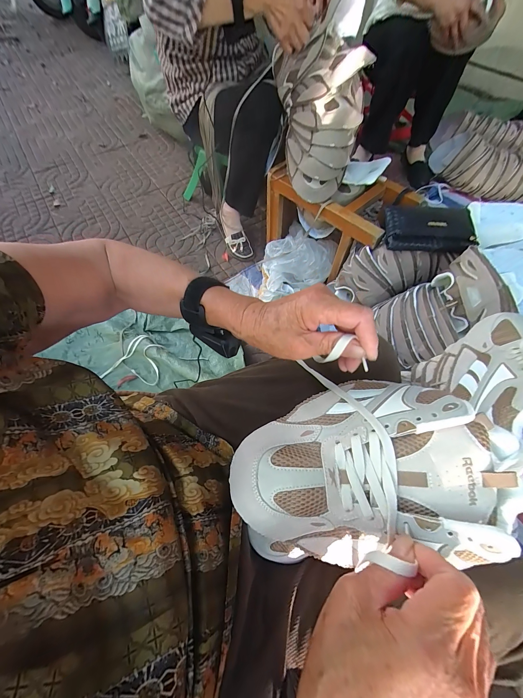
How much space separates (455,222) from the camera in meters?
0.60

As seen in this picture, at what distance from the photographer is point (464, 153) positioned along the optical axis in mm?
1010

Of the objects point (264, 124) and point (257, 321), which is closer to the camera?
point (257, 321)

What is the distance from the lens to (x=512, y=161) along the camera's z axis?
957mm

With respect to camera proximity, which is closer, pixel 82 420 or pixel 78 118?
pixel 82 420

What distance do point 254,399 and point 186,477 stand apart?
0.12 metres

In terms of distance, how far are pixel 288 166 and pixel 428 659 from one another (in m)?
0.87

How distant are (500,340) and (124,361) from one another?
0.89 meters

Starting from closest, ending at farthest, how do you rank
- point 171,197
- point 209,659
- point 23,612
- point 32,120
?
point 23,612 < point 209,659 < point 171,197 < point 32,120

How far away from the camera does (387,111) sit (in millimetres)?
1007

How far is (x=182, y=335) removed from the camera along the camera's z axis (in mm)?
881

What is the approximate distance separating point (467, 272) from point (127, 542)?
70.2cm

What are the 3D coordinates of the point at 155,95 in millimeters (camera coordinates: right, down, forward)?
(-463, -1105, 1141)

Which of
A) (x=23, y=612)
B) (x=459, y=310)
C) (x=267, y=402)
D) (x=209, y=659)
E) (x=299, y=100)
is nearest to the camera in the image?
(x=23, y=612)

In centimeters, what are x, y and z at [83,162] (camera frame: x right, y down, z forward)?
(-87.2, -91.2, 128.0)

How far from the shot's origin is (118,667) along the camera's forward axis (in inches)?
5.94

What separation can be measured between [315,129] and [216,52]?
1.160ft

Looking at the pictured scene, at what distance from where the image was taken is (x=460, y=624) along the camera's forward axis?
135 millimetres

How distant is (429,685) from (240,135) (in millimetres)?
982

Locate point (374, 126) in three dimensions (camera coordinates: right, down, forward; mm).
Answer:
(460, -900, 1061)

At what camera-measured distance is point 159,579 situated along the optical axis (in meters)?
0.18

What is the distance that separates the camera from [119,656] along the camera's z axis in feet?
0.50

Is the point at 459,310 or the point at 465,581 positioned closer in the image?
the point at 465,581
